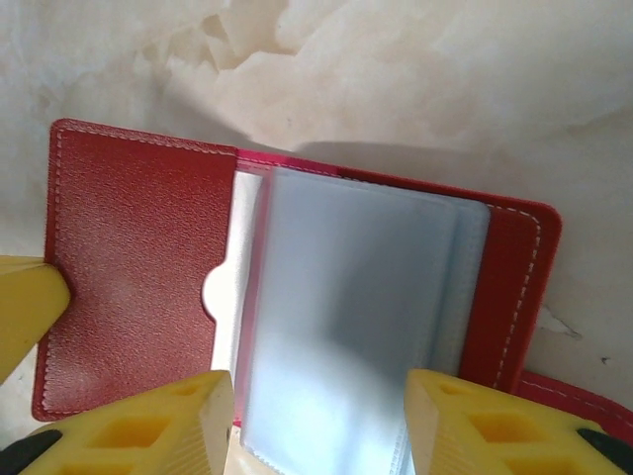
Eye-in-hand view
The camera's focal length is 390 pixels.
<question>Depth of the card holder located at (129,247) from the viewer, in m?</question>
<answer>It's 0.135 metres away.</answer>
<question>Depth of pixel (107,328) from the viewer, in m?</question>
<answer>It's 0.134 metres away.</answer>
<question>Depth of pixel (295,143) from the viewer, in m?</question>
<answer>It's 0.127 metres away.</answer>
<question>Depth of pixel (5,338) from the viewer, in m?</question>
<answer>It's 0.109 metres away.</answer>
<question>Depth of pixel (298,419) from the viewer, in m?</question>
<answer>It's 0.118 metres away.</answer>
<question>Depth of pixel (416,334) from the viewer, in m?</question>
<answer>It's 0.095 metres away.</answer>
